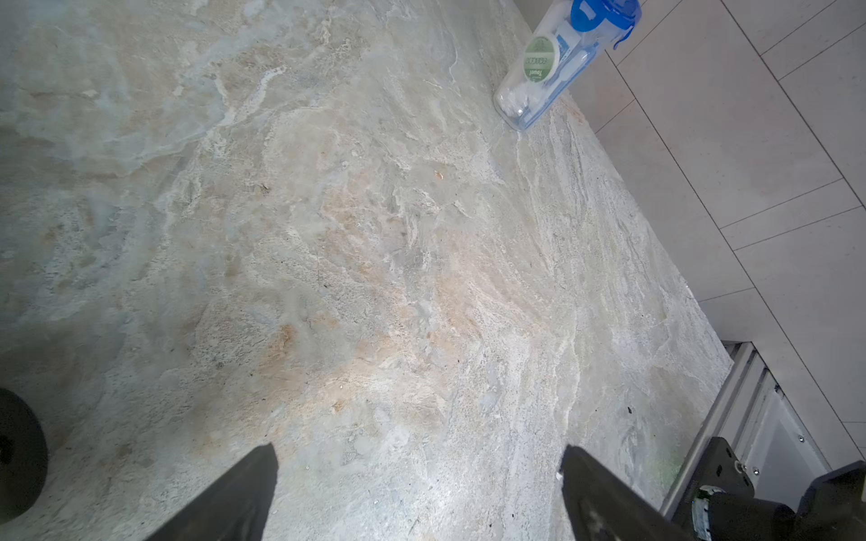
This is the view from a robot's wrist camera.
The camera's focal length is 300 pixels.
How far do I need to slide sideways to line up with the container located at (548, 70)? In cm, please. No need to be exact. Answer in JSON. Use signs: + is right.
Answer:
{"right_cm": 15}
